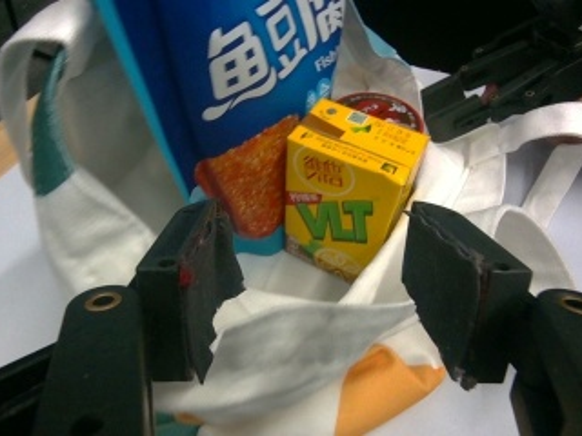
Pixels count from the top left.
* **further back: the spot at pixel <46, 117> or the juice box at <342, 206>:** The juice box at <342, 206>
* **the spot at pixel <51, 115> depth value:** 5 in
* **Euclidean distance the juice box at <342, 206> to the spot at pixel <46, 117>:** 6 in
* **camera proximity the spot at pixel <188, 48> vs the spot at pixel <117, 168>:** The spot at pixel <188, 48>
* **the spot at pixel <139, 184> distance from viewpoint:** 9 in
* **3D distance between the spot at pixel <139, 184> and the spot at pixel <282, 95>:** 4 in
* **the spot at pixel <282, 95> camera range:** 8 in
